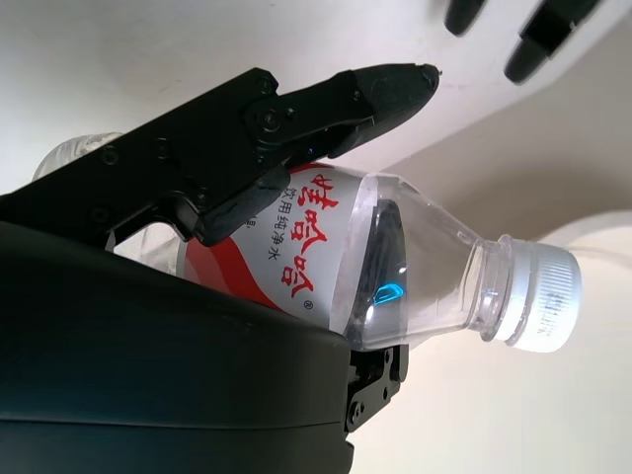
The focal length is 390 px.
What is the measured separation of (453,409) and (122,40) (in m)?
0.985

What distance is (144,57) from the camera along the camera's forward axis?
19.9cm

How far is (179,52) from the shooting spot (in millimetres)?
208

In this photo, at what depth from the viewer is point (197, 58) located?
0.718ft

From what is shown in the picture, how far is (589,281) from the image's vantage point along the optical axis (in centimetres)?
98.4

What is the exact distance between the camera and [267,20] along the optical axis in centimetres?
22.1

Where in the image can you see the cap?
(540,296)

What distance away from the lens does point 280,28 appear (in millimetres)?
233

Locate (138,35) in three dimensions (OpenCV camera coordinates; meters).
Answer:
(-0.089, -0.098, 0.185)

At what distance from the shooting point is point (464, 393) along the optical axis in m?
0.929

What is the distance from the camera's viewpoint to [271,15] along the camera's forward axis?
22.0cm

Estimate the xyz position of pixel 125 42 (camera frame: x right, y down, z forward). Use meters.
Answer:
(-0.096, -0.094, 0.186)

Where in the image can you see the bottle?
(396, 266)
